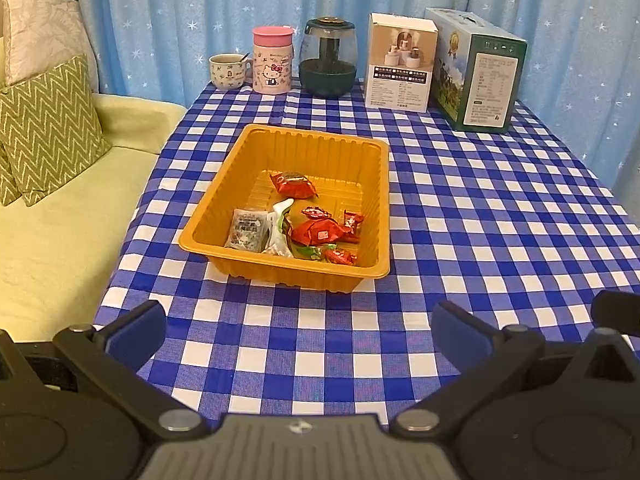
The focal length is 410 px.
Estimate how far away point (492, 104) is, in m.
0.724
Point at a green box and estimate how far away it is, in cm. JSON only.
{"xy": [478, 60], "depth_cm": 67.0}
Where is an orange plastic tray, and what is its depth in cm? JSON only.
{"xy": [348, 168], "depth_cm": 60.3}
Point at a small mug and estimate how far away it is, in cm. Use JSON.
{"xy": [229, 65], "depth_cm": 84.3}
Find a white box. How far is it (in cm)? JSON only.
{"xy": [402, 43], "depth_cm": 74.6}
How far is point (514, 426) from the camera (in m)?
0.052
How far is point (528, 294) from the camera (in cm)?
43.6
